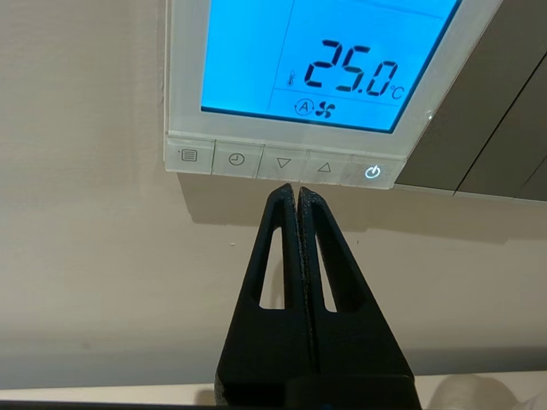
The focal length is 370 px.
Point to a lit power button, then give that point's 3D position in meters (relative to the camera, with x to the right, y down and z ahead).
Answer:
[372, 172], at (0.038, -0.012, 0.142)

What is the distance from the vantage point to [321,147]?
13.1 centimetres

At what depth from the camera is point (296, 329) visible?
7.7cm

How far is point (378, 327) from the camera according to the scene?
0.078 meters

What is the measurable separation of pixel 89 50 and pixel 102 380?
0.851 feet

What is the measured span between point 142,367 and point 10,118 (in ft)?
0.690

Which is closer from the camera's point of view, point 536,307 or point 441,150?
point 441,150

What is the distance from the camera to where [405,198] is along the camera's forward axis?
178 millimetres

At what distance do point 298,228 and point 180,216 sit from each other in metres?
0.079

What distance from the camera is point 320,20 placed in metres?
0.102

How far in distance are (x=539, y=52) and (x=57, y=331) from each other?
0.915 ft

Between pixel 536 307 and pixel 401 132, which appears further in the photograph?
pixel 536 307

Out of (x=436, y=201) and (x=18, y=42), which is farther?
(x=436, y=201)

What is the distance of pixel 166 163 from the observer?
5.04 inches

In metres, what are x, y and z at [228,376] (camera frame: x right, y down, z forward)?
(-0.008, 0.032, 0.068)

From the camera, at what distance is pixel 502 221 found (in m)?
0.199

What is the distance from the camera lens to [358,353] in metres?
0.072

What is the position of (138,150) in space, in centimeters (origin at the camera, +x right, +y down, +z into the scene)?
(-5.3, -2.1, 14.3)
